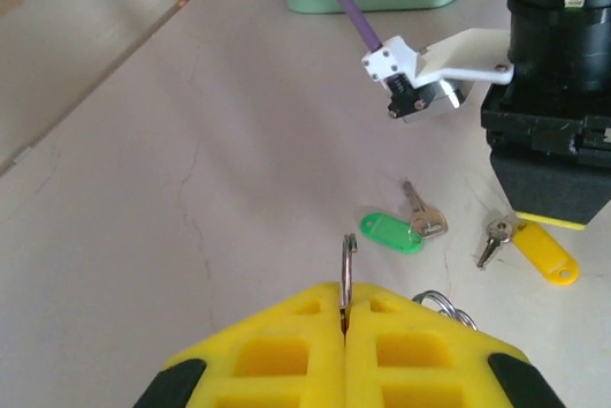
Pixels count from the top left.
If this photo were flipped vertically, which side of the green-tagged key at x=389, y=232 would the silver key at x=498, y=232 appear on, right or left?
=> right
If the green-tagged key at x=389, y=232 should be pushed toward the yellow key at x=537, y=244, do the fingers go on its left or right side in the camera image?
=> left
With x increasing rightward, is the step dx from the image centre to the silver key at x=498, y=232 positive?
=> yes
